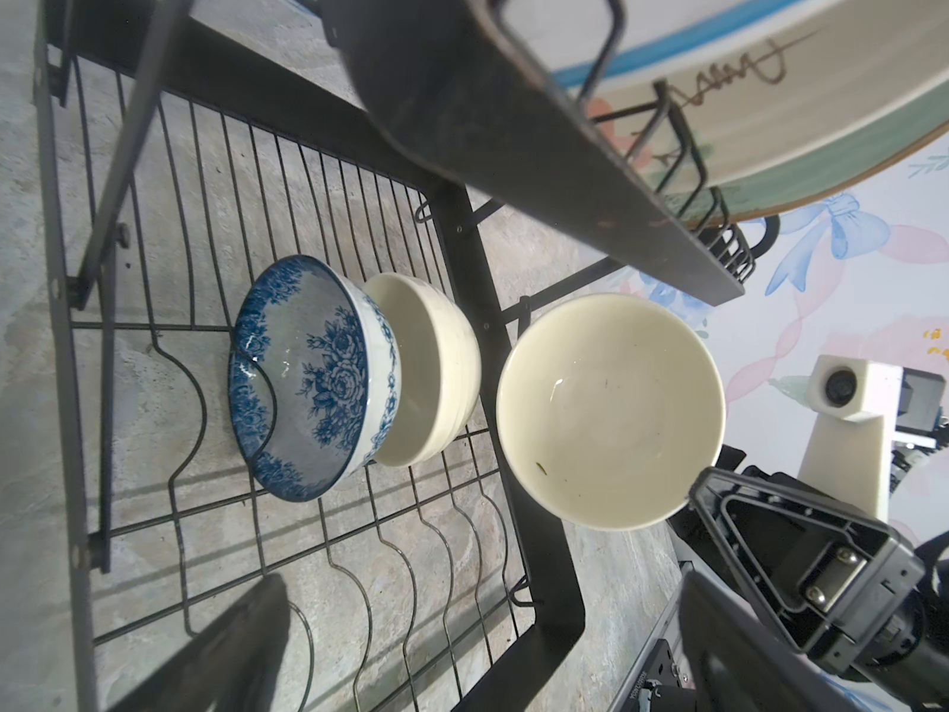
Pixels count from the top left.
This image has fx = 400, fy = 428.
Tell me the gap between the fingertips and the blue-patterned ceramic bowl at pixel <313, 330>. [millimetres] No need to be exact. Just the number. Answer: 192
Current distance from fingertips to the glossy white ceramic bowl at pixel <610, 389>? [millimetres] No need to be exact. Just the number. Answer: 168
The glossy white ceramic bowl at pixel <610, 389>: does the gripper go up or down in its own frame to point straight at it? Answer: down
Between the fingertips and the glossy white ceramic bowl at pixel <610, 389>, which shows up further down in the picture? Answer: the fingertips
